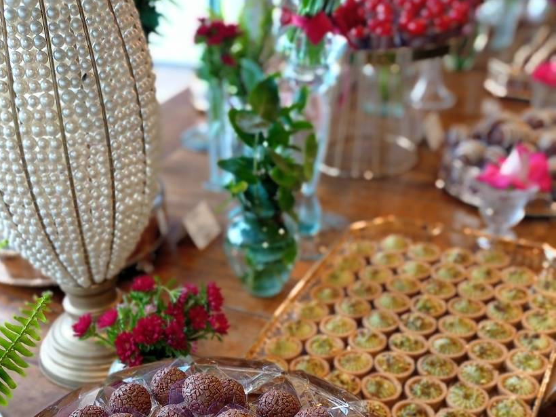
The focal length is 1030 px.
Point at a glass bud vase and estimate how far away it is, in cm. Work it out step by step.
Location: (261, 251)
Opposite edges: (247, 211), (275, 294)
Size in the image = √((275 - 247)² + (294 - 211)²) = 88 px
Actual size ≈ 8.8 cm
Distance from the camera = focal length × actual size / size in the image = 1030 × 8.8 / 88 = 103.0 cm
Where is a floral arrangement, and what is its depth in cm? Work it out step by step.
Location: (156, 321)
Opposite edges: (75, 335), (220, 310)
Size in the image = √((220 - 75)² + (335 - 310)²) = 147 px
Actual size ≈ 12.6 cm
Distance from the camera = focal length × actual size / size in the image = 1030 × 12.6 / 147 = 88.3 cm
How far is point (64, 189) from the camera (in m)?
0.843
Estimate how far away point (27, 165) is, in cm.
82.9
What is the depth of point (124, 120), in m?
0.845
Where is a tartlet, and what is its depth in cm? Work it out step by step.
Location: (394, 365)
Opposite edges: (373, 359), (413, 370)
Size in the image = √((413 - 373)² + (370 - 359)²) = 41 px
Actual size ≈ 3.7 cm
Distance from the camera = focal length × actual size / size in the image = 1030 × 3.7 / 41 = 93.0 cm
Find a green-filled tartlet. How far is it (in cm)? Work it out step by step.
Location: (527, 363)
Opposite edges: (506, 359), (546, 367)
Size in the image = √((546 - 506)² + (367 - 359)²) = 41 px
Actual size ≈ 3.7 cm
Distance from the camera = focal length × actual size / size in the image = 1030 × 3.7 / 41 = 93.0 cm
